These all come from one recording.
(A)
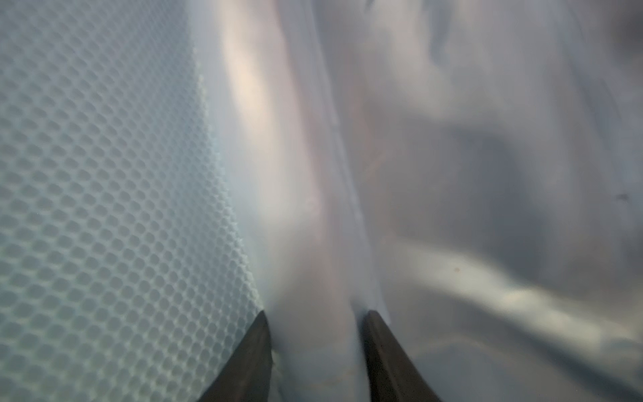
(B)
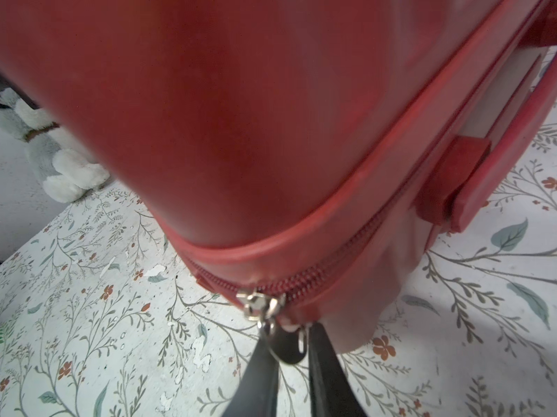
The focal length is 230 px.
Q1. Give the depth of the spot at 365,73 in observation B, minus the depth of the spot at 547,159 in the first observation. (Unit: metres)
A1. -0.119

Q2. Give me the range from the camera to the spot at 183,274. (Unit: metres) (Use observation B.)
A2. 0.279

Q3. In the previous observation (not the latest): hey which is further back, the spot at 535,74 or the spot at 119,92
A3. spot at 535,74

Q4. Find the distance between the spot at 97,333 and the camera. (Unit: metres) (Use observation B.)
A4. 0.279

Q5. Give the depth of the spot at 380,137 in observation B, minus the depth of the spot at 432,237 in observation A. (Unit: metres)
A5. -0.119

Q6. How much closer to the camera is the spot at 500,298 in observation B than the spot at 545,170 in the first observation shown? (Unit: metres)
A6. 0.023

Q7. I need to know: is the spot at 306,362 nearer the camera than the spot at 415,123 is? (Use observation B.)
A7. no

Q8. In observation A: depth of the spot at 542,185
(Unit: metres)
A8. 0.168

